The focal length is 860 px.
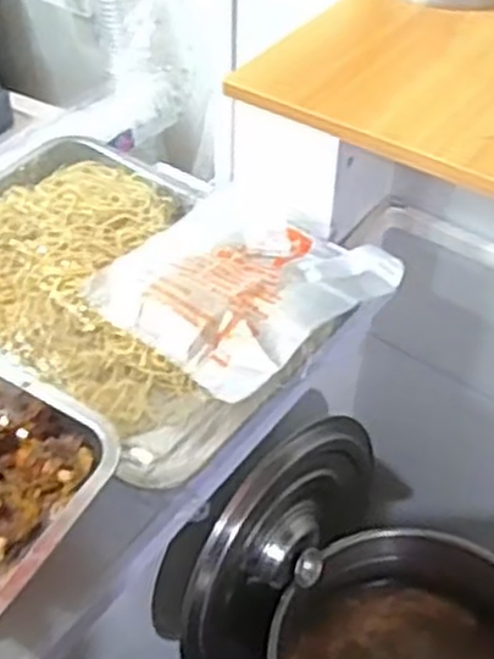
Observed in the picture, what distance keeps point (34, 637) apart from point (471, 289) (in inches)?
22.62

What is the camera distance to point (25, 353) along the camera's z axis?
718mm

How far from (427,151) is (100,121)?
0.531m

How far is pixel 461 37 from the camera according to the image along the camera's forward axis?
608 millimetres

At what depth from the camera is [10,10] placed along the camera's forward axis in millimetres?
1138

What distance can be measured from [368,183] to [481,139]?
15.70 inches

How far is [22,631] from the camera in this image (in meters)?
0.601

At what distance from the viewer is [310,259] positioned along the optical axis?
0.777 meters

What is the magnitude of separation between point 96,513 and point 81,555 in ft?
0.104

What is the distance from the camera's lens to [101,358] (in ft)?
2.390

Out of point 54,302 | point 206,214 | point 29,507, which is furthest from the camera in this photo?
point 206,214

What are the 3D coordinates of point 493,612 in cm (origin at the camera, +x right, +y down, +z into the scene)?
(26.8, 30.9, 105.4)

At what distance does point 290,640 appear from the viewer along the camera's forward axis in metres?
1.042

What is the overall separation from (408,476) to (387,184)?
1.647 feet

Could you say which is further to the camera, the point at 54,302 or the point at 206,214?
the point at 206,214

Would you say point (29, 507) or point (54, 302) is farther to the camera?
point (54, 302)

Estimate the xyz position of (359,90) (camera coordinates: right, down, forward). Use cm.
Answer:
(7.2, -15.6, 56.2)

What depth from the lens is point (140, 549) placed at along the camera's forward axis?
643mm

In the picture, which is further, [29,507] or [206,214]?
[206,214]

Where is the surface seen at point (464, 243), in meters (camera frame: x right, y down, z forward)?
(0.217, -0.091, 0.914)

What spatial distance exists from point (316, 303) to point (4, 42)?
0.704 meters

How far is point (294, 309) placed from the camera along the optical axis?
27.93 inches

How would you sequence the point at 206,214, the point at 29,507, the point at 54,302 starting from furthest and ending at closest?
1. the point at 206,214
2. the point at 54,302
3. the point at 29,507
